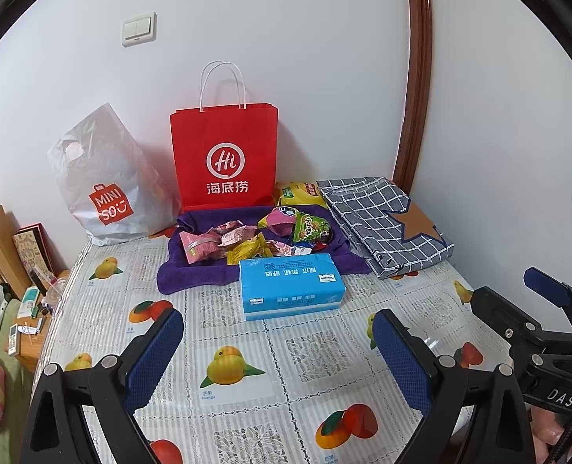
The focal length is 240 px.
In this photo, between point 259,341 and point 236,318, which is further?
point 236,318

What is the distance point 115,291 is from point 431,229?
0.73 meters

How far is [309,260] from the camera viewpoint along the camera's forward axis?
38.9 cm

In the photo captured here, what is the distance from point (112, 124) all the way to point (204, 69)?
0.871ft

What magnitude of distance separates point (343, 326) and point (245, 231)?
27.7 cm

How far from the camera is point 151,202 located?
0.47m

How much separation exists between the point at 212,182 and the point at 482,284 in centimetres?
76.4

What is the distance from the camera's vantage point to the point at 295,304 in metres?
0.35

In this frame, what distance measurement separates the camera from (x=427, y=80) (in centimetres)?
55.1

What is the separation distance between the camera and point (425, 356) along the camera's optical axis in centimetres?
6.9

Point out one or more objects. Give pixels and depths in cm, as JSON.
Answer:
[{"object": "snack packets", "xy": [259, 239], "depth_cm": 42.3}]

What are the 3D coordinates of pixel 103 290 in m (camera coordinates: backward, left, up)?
(-0.359, 0.356, -0.110)

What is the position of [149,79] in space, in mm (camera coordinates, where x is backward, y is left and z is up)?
(-436, 332, 384)

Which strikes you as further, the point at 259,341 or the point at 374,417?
the point at 259,341

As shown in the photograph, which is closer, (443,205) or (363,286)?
(363,286)

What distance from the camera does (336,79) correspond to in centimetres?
56.7

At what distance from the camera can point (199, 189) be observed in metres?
0.53

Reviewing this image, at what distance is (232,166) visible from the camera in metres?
0.52
